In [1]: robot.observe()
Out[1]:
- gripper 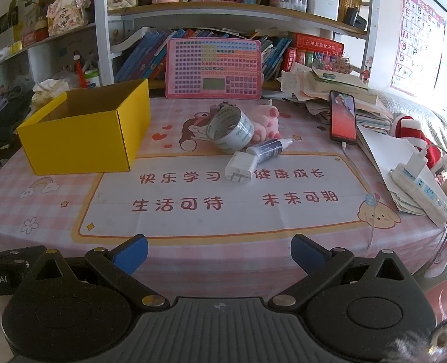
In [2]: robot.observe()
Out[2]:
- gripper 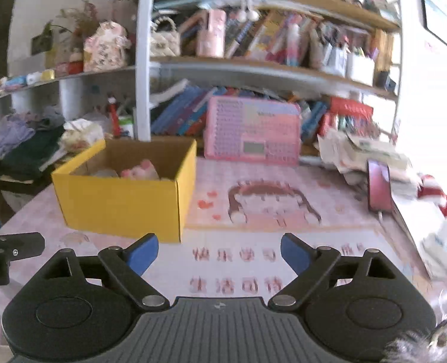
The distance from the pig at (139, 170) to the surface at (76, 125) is 35.6 centimeters.
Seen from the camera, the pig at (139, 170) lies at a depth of 43.3 centimeters.
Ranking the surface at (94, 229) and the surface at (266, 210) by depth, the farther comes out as the surface at (266, 210).
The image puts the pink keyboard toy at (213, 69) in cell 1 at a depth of 66.1 centimeters.
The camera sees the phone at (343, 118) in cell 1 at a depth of 49.8 centimeters.
